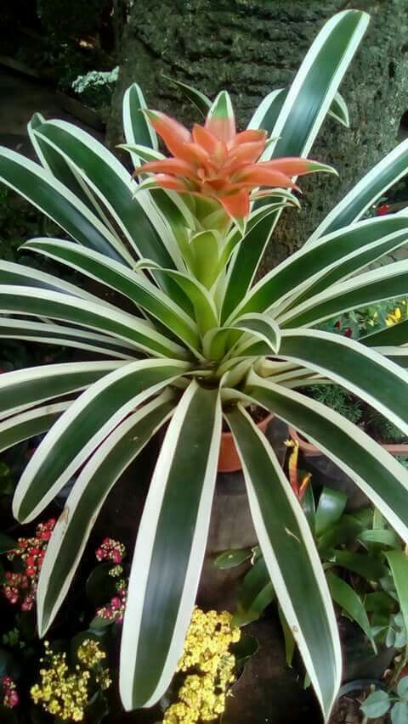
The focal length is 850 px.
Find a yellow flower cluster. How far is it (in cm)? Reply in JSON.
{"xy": [205, 669], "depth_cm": 99.4}
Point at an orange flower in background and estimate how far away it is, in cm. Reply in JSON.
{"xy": [220, 160], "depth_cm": 81.3}
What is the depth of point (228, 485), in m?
1.039
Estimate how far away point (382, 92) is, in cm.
117.9
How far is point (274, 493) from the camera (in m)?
0.872
